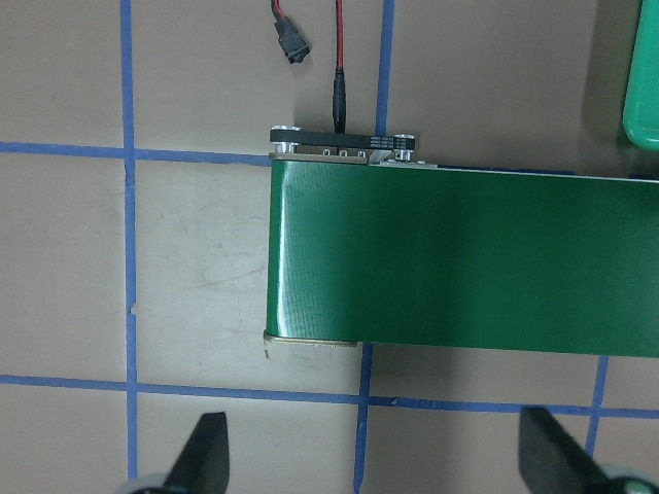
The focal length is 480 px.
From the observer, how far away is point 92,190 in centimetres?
46.2

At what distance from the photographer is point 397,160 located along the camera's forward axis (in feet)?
1.345

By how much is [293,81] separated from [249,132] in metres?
0.063

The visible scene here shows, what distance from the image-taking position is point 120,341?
48.7 cm

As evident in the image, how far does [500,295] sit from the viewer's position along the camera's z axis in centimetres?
40.2

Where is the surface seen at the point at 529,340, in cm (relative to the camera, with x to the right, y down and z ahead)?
(16.7, 8.0, 40.7)

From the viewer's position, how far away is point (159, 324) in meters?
0.484

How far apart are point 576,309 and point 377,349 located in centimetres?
18.8

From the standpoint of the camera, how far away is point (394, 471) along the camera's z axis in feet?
1.670

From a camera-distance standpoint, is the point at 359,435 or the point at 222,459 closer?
the point at 222,459

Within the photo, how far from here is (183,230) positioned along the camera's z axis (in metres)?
0.468

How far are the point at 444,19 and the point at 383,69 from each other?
7.0cm

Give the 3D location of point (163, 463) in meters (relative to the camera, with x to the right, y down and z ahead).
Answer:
(-0.183, 0.233, 0.510)

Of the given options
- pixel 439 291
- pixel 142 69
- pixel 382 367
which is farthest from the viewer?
pixel 382 367

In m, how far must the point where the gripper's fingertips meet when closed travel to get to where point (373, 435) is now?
0.371

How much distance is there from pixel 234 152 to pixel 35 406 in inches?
13.44

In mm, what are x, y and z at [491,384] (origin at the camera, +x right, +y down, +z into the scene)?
(163, 143, 491)

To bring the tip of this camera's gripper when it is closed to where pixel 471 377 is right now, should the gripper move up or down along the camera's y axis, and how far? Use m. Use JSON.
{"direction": "down", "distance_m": 0.077}

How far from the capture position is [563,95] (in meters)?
0.445

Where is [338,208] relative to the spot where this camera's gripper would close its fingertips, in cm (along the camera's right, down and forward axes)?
(-0.8, -8.9, 23.0)

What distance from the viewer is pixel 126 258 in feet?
1.552

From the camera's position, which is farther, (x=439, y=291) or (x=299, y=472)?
(x=299, y=472)

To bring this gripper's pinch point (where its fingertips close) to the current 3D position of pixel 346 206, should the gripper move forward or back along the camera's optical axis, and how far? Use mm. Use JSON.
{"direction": "forward", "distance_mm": 230}

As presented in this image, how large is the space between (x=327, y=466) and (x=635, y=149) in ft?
1.456

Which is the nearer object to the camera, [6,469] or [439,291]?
[439,291]

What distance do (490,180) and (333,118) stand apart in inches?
6.17

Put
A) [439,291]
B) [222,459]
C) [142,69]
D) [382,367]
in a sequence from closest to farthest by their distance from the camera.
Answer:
[222,459]
[439,291]
[142,69]
[382,367]
